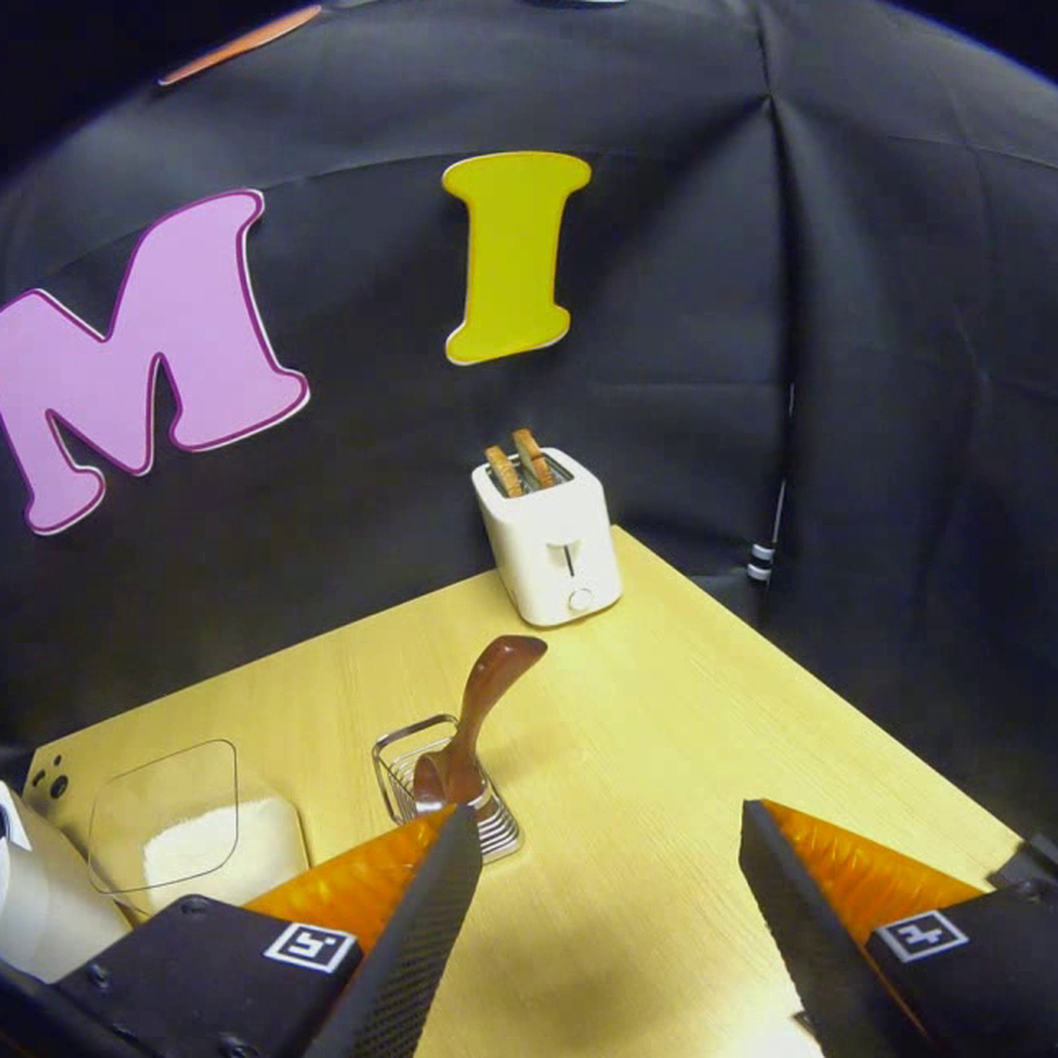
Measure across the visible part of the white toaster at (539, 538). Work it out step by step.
Physical size ~ 13.0 cm
Edge pixels: (492, 553), (609, 518)
Apparent size = sqrt((609 - 492)**2 + (553 - 518)**2) = 122 px
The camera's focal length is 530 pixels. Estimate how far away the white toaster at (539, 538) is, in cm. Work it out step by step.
Depth = focal length * physical size / apparent size = 530 * 13.0 / 122 = 56.5 cm
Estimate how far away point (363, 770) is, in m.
0.455
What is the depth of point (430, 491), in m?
0.617
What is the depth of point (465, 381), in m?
0.548
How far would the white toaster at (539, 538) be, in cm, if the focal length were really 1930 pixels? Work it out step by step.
Depth = focal length * physical size / apparent size = 1930 * 13.0 / 122 = 205.7 cm
